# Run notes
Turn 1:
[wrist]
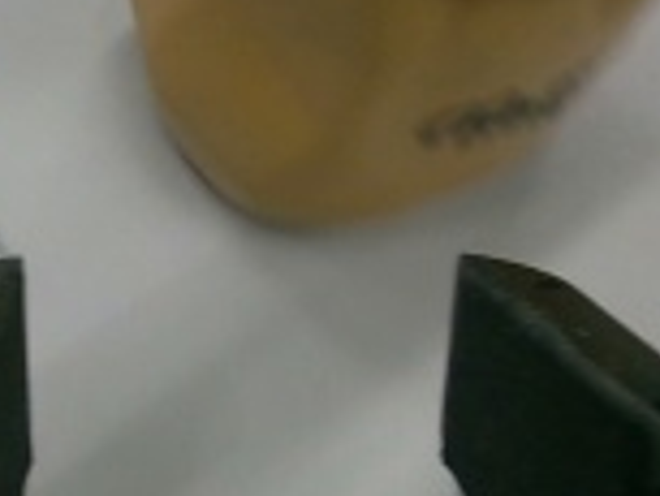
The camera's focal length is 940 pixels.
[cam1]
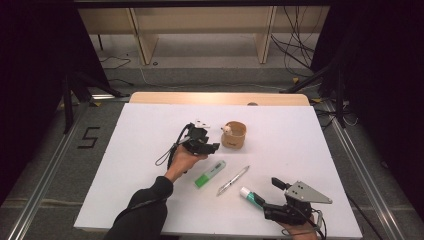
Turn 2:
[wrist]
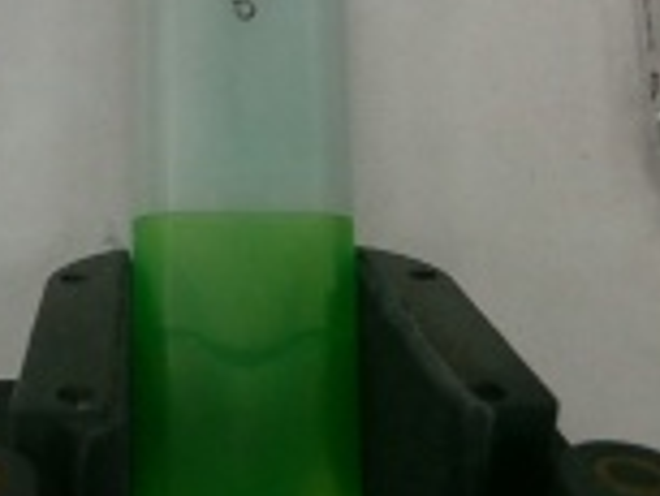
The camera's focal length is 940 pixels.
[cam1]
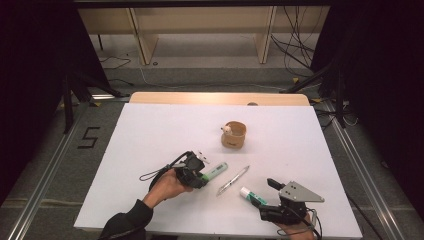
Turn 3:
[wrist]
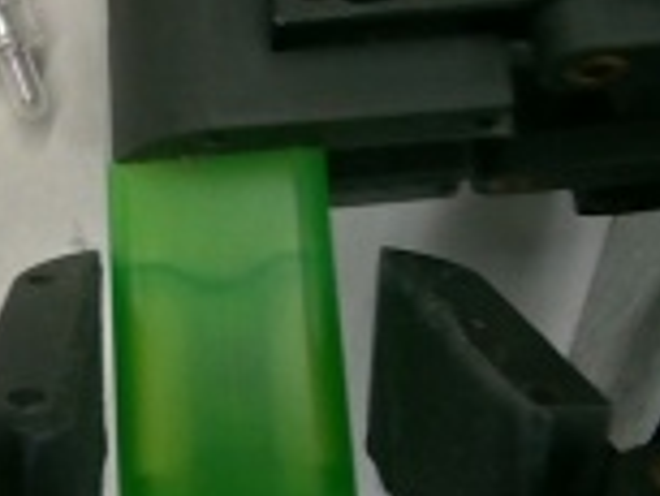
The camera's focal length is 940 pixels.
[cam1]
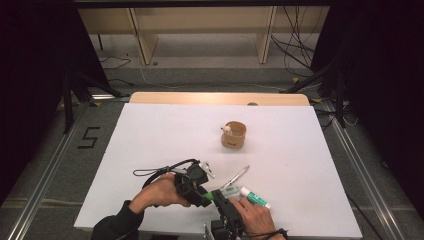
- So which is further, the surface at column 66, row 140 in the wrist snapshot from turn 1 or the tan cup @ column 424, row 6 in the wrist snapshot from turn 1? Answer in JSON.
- {"result": "surface at column 66, row 140 in the wrist snapshot from turn 1"}
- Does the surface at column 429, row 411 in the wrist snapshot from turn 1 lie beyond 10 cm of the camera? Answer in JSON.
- {"result": true}
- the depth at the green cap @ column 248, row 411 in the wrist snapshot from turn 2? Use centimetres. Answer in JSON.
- {"result_cm": 8.5}
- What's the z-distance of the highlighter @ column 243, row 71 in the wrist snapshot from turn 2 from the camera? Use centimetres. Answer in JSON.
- {"result_cm": 9.0}
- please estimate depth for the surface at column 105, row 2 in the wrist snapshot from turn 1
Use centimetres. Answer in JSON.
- {"result_cm": 18.4}
